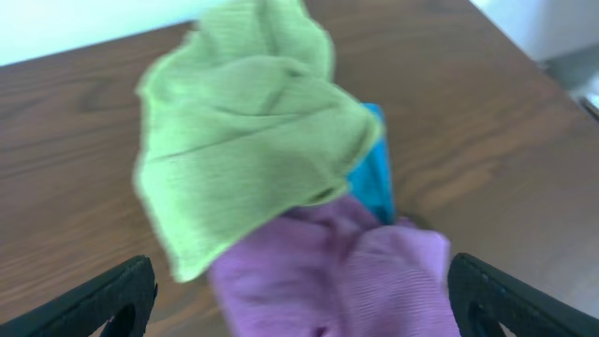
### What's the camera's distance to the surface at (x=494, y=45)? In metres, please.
0.415m.

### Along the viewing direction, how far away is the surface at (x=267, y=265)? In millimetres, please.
220mm.

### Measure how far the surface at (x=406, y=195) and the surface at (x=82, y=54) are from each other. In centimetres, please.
40.6cm.

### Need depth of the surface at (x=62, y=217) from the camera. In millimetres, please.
276mm.

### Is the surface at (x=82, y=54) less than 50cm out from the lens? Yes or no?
Yes.

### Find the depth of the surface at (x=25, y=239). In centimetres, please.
26.6cm.

